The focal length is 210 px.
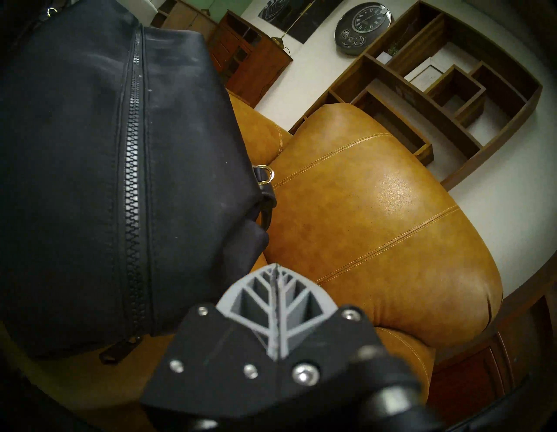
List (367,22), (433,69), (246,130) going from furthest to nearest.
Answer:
(367,22) → (433,69) → (246,130)

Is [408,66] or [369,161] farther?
[408,66]

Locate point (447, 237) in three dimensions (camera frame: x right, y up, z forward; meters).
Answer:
(0.378, -0.056, 0.420)

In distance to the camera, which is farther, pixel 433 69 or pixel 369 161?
pixel 433 69

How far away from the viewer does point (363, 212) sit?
19.20 inches

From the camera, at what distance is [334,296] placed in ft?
1.49

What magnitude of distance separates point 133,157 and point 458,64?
79.53 inches

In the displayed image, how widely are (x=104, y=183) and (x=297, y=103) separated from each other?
2297 millimetres

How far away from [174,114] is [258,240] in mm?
103

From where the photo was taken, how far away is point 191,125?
0.14m

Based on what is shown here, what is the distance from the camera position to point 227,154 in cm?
14.7

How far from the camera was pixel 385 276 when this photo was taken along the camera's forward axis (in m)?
0.43

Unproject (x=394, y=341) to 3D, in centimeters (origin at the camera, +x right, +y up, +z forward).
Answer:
(24.2, -26.3, 38.6)

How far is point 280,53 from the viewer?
7.098 ft

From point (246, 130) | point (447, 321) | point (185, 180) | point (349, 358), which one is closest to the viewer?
point (349, 358)

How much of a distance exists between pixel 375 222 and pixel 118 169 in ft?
1.59

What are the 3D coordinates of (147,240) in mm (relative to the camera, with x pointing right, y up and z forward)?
(-60, -14, 95)

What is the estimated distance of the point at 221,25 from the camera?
284.3cm

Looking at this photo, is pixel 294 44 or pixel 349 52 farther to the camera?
pixel 294 44

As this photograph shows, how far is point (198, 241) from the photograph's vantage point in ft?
0.36

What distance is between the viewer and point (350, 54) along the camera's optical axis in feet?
5.66

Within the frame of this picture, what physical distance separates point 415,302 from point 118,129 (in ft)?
1.77

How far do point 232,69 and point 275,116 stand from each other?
0.86 metres
